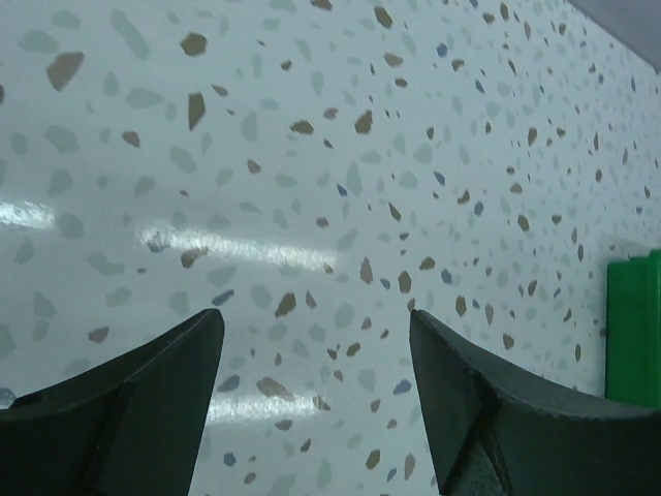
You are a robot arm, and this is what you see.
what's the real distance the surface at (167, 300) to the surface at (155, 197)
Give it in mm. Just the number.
65
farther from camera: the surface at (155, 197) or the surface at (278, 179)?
surface at (278, 179)
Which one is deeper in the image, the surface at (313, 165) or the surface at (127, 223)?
surface at (313, 165)
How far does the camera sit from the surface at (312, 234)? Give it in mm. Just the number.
305
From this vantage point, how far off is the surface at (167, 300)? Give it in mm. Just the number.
251
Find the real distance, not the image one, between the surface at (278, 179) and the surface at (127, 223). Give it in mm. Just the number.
105
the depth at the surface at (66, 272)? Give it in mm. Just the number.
225
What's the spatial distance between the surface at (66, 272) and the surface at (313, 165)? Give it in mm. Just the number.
176
